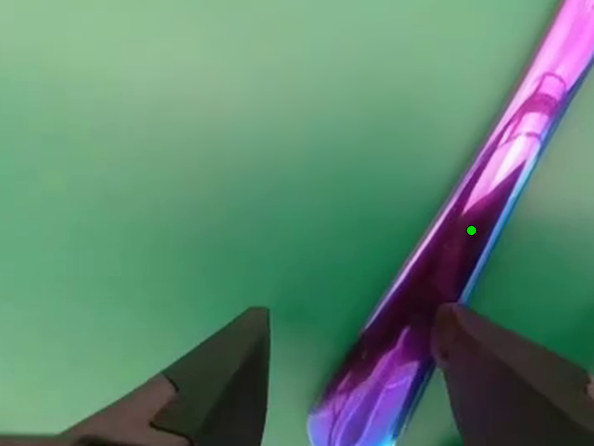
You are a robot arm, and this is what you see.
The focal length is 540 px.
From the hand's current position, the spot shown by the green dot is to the right.
